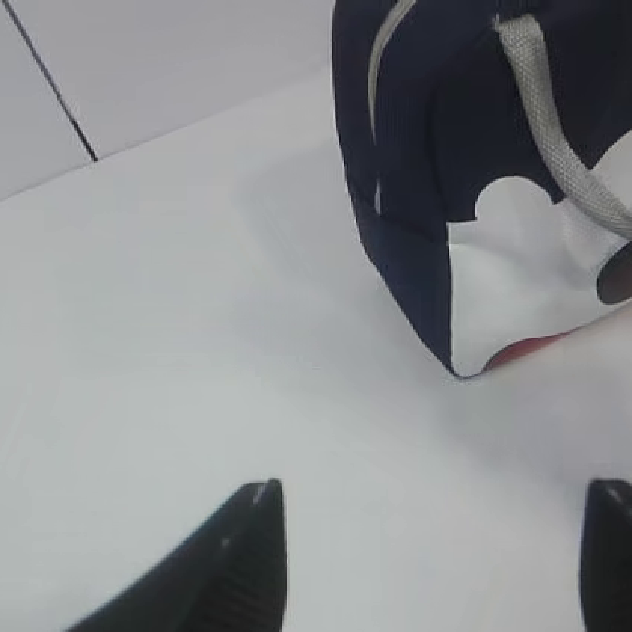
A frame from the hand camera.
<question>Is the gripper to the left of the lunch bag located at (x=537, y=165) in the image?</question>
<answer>Yes</answer>
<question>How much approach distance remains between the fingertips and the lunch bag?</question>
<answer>24.9 centimeters</answer>
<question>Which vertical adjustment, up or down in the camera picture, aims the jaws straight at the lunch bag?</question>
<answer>Up</answer>
